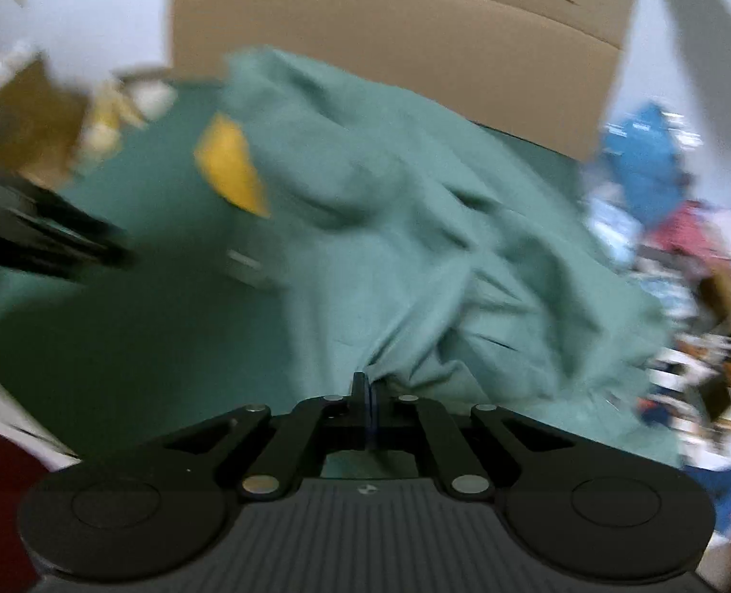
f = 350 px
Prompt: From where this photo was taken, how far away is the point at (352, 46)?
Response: 19.6 inches

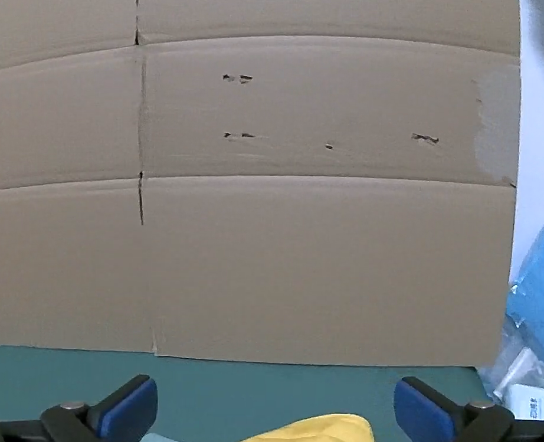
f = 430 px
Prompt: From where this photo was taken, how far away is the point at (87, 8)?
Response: 19.5 inches

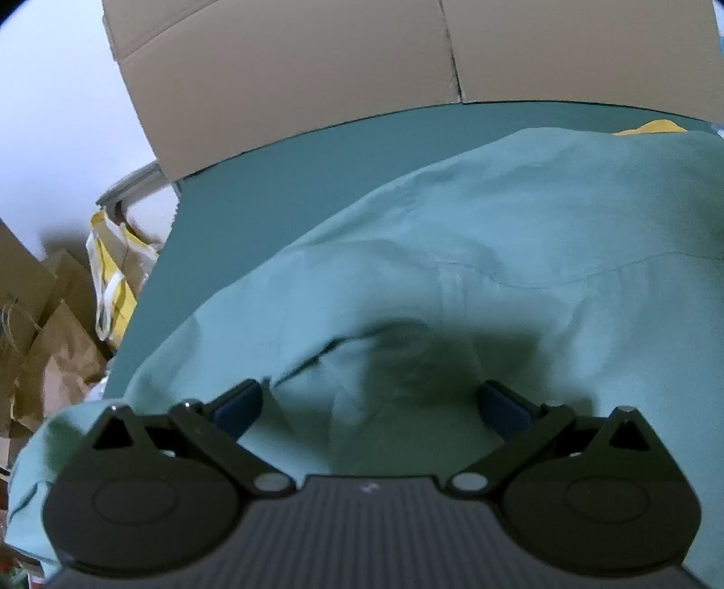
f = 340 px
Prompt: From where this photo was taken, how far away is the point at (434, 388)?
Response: 5.4 inches

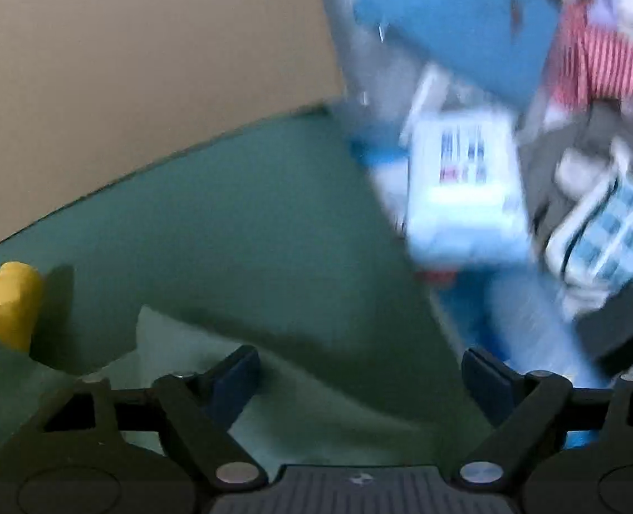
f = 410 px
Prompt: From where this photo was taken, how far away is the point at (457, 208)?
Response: 11.5 inches

